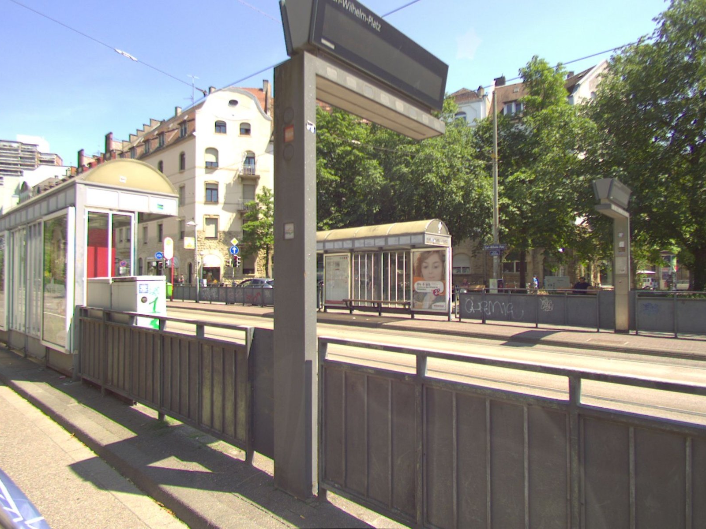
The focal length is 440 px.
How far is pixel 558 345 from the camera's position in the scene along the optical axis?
9076mm

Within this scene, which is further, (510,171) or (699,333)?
(510,171)

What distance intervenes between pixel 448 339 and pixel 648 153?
13829 mm

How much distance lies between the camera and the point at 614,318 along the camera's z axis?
33.2 feet

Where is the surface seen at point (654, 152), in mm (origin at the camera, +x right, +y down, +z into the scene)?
(11023, -3999, 16219)

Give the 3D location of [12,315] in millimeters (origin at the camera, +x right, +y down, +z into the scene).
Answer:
(-6249, 916, 7998)

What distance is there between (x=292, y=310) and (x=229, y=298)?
4.70 metres

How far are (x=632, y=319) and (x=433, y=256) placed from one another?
17.2 ft

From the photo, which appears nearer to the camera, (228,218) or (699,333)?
(699,333)

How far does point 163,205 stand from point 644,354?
8586 millimetres

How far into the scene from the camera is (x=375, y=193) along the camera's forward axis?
84.2 feet

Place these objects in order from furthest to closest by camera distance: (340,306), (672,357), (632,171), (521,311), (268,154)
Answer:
(632,171) > (340,306) > (521,311) > (672,357) > (268,154)

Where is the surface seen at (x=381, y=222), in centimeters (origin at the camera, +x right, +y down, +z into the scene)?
(190, -271, 2907)

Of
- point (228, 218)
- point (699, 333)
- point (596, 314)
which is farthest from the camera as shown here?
point (228, 218)

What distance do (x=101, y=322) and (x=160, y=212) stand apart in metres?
2.09

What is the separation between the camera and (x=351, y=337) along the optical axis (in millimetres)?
10769

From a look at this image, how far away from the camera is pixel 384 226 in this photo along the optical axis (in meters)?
28.1

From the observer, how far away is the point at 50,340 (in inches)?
240

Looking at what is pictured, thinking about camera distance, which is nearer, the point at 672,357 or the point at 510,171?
the point at 672,357

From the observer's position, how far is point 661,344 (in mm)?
8229

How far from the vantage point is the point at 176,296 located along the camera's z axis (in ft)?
79.2

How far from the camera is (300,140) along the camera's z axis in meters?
2.65

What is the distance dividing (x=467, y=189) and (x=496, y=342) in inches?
533
